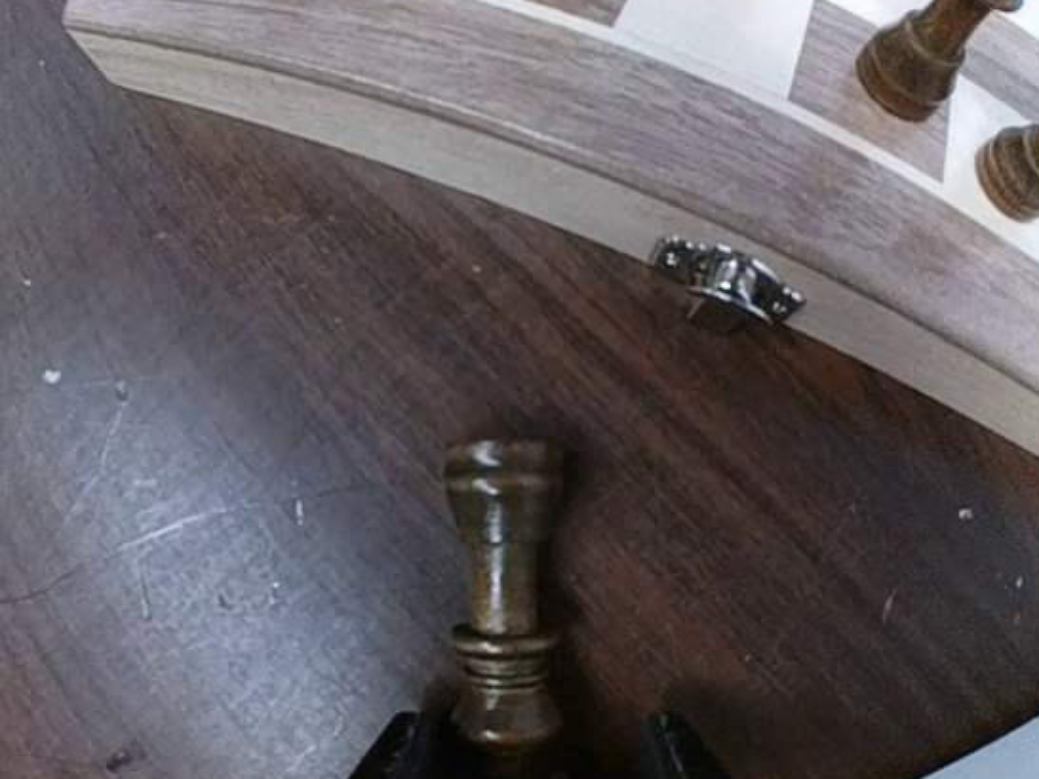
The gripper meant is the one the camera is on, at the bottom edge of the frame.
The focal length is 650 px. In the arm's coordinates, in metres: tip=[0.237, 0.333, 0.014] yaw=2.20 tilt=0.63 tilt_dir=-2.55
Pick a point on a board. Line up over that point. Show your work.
Board: pixel (676, 92)
Spot straight below the gripper: (537, 747)
Offset right in the image ≈ 0.024 m
Offset up in the image ≈ 0.099 m
Image right, in the arm's axes = (cos(yaw), sin(yaw)) = (cos(2.20), sin(2.20)) = (-0.589, 0.808)
Image up, in the arm's axes = (-sin(yaw), cos(yaw)) = (-0.808, -0.589)
Move = offset right × image right + offset up × image up = 0.024 × (-0.589, 0.808) + 0.099 × (-0.808, -0.589) = (-0.094, -0.039) m
Target = tip + move = (0.237, 0.333) + (-0.094, -0.039) = (0.143, 0.294) m
Distance to move = √((-0.094)² + (-0.039)²) = 0.102 m
Lined up before moving (within 0.02 m)? 0.102 ≥ 0.02, so no
